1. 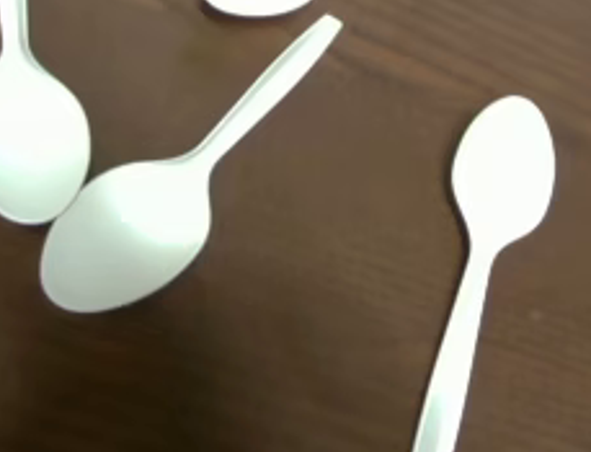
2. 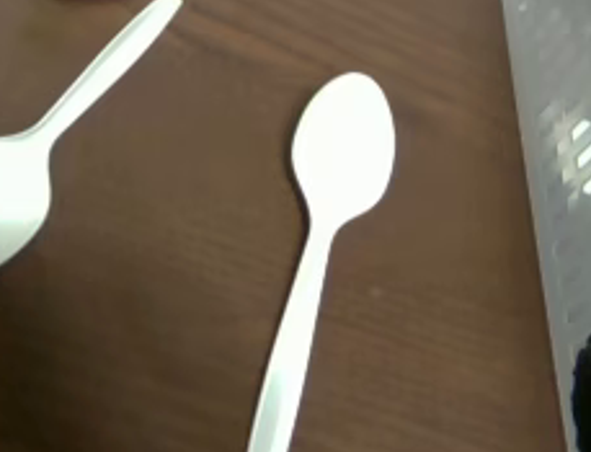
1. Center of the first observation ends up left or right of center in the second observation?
left
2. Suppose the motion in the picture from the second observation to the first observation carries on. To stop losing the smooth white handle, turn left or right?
right
